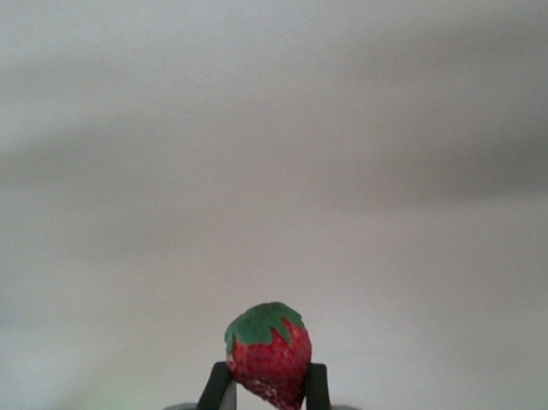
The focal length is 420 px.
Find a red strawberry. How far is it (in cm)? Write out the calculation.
Pixel: (269, 347)
Endpoints: (258, 394), (275, 302)
Size in pixels = √((275 − 258)² + (394 − 302)²) = 94 px
Physical size ≈ 3.2 cm
Distance from the camera = focal length × physical size ÷ size in pixels = 420 × 3.2 ÷ 94 = 14.3 cm
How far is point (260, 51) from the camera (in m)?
0.345
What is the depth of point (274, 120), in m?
0.374
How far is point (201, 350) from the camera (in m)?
0.543
